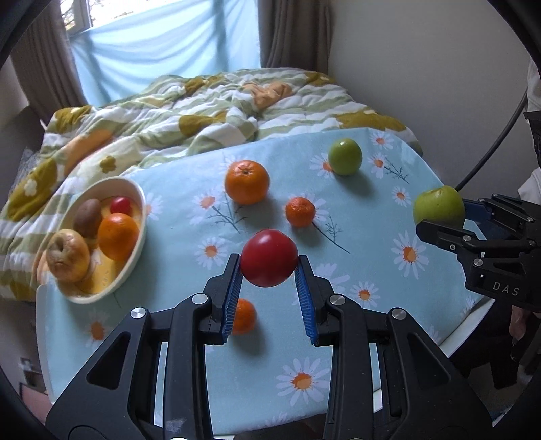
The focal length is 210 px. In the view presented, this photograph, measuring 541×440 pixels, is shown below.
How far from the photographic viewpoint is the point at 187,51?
1027 millimetres

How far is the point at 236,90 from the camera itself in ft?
2.42

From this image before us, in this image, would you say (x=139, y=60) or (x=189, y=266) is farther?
(x=139, y=60)

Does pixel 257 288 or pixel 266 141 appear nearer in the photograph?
pixel 257 288

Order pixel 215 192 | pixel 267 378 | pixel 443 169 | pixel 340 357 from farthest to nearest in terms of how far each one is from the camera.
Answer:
pixel 443 169 → pixel 215 192 → pixel 267 378 → pixel 340 357

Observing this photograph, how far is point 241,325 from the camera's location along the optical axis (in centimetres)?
16.4

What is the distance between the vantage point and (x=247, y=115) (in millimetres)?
705

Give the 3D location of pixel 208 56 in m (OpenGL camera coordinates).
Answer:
(-0.417, 1.029, -1.106)

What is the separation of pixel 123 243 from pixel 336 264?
0.25 meters

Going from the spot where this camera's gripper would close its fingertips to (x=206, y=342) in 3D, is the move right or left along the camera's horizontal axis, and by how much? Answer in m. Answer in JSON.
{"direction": "left", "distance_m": 0.023}

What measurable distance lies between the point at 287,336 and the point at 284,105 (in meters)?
0.82

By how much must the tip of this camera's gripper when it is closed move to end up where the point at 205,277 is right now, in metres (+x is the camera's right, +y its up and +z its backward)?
(-0.071, -0.043, -0.087)

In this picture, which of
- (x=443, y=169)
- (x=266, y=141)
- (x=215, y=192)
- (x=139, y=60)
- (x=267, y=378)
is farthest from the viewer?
(x=139, y=60)

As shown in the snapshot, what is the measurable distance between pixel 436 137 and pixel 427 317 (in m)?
0.75

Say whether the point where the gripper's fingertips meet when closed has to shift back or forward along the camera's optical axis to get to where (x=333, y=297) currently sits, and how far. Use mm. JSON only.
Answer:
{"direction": "back", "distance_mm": 55}

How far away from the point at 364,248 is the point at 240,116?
1.824 ft

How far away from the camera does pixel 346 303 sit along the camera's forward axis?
0.233ft

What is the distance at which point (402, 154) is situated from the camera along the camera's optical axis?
0.33 metres

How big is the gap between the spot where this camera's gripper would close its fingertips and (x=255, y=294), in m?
0.10

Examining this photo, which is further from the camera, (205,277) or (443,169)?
(443,169)

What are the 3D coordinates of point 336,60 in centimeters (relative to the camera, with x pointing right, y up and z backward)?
(42.0, 91.7, -101.8)

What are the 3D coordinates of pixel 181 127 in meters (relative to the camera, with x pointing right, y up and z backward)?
(-0.302, 0.276, -0.639)

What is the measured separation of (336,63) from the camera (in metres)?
1.04

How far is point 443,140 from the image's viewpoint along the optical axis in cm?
56.1

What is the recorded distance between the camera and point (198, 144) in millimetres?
507

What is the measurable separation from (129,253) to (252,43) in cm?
152.0

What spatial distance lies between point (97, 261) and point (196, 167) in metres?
0.22
